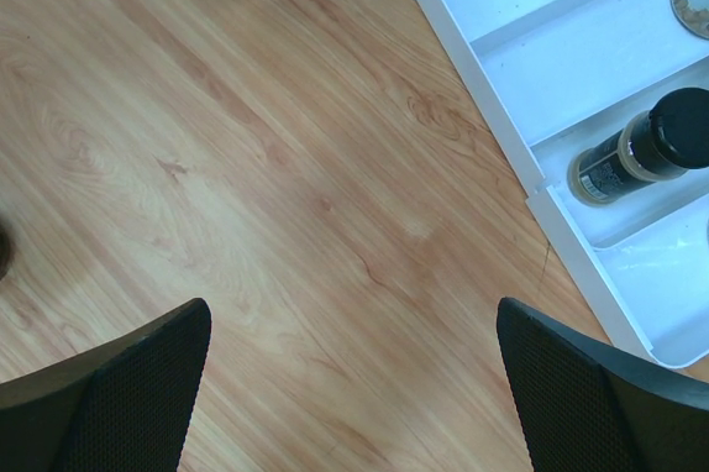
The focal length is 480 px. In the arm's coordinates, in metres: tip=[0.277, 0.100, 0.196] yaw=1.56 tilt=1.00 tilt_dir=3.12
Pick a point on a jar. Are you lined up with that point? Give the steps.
Jar: pixel (686, 134)
Going straight down, the gripper lands at: (350, 312)
Offset right in the image ≈ 0.162 m
Offset up in the image ≈ 0.085 m
Image right, in the arm's axes = (cos(yaw), sin(yaw)) = (cos(1.56), sin(1.56)) = (0.011, 1.000)
Image up, in the arm's axes = (-sin(yaw), cos(yaw)) = (-1.000, 0.011)
Move = offset right × image right + offset up × image up = 0.162 × (0.011, 1.000) + 0.085 × (-1.000, 0.011) = (-0.083, 0.163) m
New position = tip + move = (0.277, 0.100) + (-0.083, 0.163) = (0.194, 0.263) m
Distance to move = √((-0.083)² + 0.163²) = 0.183 m
Lined up (within 0.02 m)? 0.183 ≥ 0.02, so no
